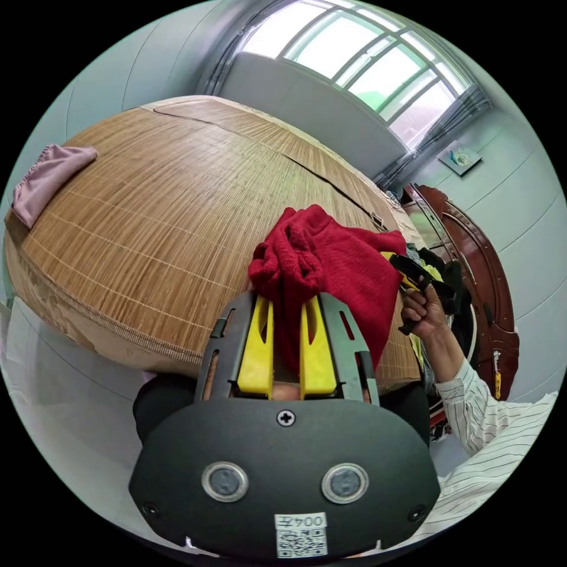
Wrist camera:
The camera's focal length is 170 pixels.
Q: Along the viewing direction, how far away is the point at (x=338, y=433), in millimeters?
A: Approximately 40mm.
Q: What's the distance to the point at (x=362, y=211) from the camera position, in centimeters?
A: It's about 81.6cm away.
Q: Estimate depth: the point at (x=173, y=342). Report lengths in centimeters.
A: Approximately 19.2cm.
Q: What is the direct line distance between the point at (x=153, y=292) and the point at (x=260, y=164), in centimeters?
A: Looks like 55.7cm.
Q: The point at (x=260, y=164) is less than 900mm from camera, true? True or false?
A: True
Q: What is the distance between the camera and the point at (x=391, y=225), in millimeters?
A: It's 1068mm away.
